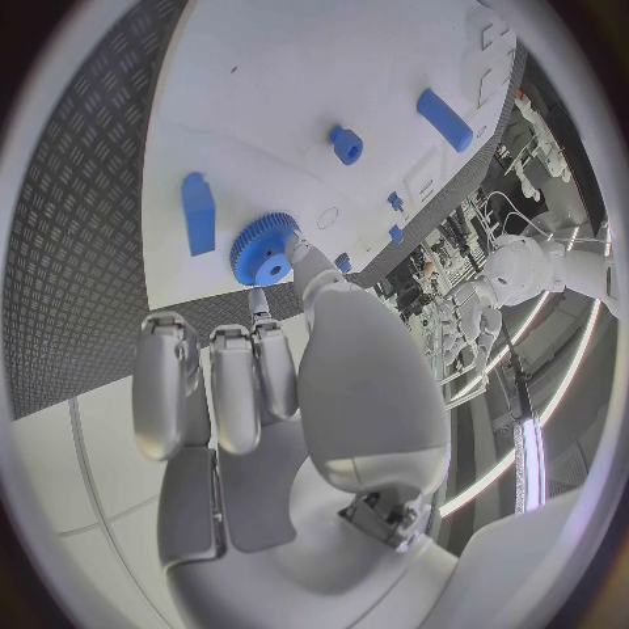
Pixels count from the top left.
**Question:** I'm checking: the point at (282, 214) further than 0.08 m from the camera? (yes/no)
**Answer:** yes

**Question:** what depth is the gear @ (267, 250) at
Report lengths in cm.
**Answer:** 12.8

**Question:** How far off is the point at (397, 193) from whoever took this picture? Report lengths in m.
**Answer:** 0.190

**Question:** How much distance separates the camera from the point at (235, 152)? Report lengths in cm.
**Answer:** 6.8

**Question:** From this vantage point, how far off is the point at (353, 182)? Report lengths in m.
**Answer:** 0.123

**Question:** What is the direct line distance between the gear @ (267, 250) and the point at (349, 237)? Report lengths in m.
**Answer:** 0.135

